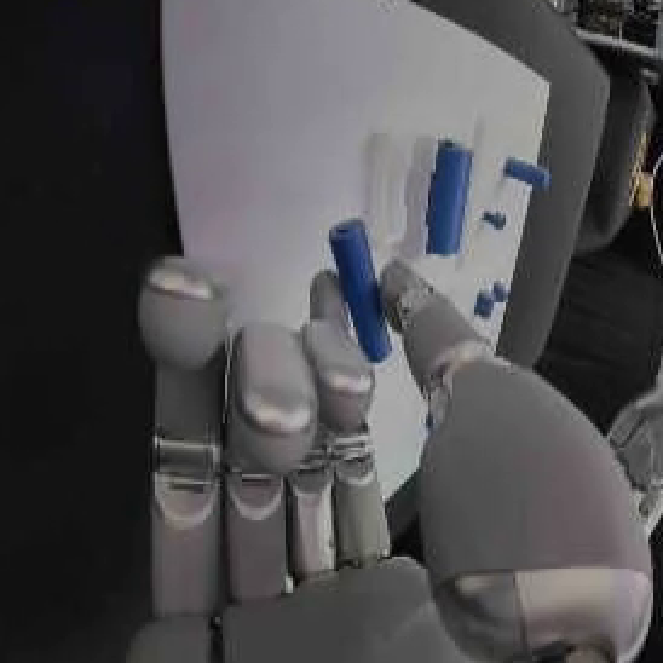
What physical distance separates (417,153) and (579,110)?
399 millimetres

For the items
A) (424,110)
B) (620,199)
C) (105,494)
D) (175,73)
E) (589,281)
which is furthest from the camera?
(589,281)

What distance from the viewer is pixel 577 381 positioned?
119.7cm

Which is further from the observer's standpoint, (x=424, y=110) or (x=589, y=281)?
(x=589, y=281)

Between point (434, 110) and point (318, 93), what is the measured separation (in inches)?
3.60

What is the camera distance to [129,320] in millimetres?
137

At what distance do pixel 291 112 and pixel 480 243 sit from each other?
22.0cm

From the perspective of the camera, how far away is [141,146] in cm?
11.5

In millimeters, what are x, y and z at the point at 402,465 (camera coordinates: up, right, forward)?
(-126, 82, 359)

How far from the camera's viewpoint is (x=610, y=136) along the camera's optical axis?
94.3 cm

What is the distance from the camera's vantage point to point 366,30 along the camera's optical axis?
0.481 ft

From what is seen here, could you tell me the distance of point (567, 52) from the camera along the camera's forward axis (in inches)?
11.06

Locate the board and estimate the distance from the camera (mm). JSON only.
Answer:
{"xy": [277, 88], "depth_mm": 135}

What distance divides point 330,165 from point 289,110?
0.034m

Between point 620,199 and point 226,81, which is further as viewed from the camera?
point 620,199

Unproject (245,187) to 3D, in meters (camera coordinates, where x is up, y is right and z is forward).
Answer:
(0.054, -0.041, 0.145)

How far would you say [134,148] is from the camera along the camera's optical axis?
0.372 ft

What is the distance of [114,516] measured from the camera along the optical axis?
0.520 ft
